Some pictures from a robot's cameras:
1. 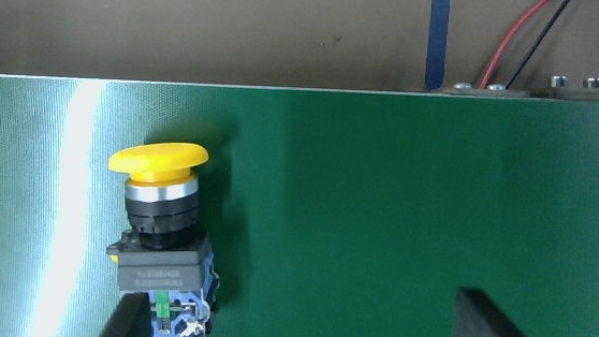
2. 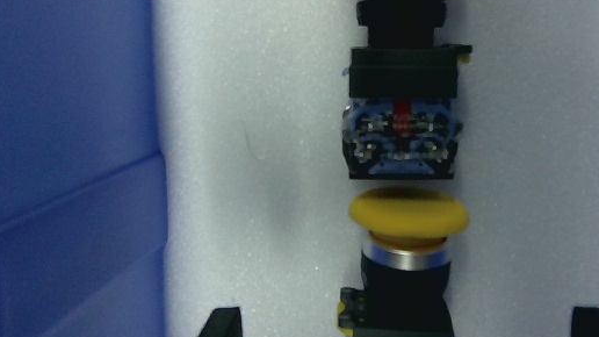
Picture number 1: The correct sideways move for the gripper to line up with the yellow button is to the left.
